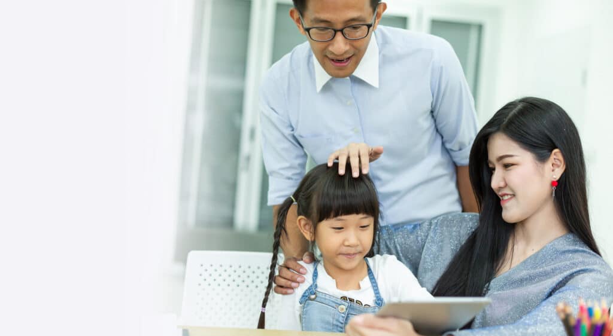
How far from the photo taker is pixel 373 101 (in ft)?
6.06

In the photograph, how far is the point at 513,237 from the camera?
165cm

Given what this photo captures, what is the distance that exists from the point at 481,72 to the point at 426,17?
60 centimetres

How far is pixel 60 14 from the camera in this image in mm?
1786

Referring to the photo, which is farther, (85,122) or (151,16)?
(151,16)

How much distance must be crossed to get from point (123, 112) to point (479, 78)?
343cm

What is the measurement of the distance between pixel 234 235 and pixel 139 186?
7.04 feet

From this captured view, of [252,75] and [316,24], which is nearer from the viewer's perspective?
[316,24]

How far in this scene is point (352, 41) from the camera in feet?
5.28

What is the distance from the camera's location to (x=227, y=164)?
4.96 m

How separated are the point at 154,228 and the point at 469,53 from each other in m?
2.68

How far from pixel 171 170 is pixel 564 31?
2892mm

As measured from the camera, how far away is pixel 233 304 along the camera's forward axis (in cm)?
191

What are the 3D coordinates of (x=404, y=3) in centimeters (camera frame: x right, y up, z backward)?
(74, 123, -484)

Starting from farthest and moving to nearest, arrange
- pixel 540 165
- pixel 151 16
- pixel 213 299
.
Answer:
1. pixel 151 16
2. pixel 213 299
3. pixel 540 165

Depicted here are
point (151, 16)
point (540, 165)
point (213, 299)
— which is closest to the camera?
point (540, 165)

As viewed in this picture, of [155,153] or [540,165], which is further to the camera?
[155,153]

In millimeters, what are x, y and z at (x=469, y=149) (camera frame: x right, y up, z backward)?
(470, 53, -1869)

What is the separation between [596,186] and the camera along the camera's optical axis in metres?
3.73

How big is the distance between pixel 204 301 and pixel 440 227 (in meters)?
0.71

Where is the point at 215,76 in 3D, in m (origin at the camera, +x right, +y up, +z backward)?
(-0.70, 0.70, -4.94)

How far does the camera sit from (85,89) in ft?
6.21

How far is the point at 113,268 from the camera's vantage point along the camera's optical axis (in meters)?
2.05
